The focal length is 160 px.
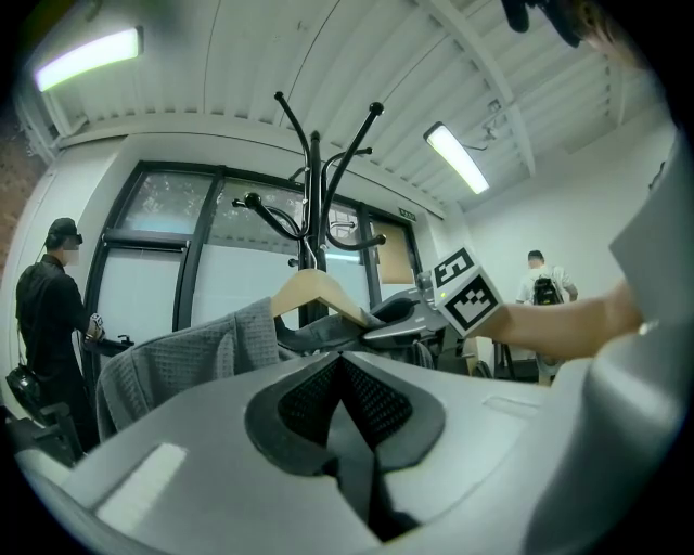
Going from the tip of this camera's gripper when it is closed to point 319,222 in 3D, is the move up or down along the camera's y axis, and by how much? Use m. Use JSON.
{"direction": "up", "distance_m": 0.145}

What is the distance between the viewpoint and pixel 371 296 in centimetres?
166.6

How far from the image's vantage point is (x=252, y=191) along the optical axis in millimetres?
1346

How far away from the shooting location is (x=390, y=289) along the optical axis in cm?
188.5

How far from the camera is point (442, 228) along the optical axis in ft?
7.734

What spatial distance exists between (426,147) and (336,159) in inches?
71.41

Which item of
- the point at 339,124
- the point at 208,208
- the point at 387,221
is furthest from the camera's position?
the point at 387,221

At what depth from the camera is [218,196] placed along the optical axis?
3.833 feet

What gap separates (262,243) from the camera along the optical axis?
4.222 ft

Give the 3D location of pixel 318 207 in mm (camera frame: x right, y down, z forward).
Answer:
(-47, -124, 280)

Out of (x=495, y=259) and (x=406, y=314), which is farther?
(x=495, y=259)

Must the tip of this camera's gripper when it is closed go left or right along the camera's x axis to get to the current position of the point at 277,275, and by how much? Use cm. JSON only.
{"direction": "left", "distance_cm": 55.5}

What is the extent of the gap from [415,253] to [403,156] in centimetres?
129.8

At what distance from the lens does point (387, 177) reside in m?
1.758

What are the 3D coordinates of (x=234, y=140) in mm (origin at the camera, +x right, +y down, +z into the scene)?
(-922, -1147, 981)

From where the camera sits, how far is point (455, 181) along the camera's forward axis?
187.2 centimetres

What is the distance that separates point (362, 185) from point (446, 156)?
36.10 inches

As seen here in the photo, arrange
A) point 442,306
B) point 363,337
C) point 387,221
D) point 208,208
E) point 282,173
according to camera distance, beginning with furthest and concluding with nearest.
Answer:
point 387,221 > point 282,173 > point 208,208 > point 363,337 > point 442,306

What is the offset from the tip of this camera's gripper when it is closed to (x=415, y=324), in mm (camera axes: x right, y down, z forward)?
(85, 10, 87)

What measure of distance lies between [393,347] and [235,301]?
1.208 metres

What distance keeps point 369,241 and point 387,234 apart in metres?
1.980

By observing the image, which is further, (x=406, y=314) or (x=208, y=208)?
(x=208, y=208)

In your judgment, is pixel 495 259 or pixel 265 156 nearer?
pixel 265 156

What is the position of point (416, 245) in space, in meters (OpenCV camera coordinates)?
(1.077, -0.453, 2.276)

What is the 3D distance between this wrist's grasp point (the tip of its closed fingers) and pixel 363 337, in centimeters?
12.5

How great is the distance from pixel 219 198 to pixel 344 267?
4.432 feet

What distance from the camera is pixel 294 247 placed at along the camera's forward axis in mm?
1422
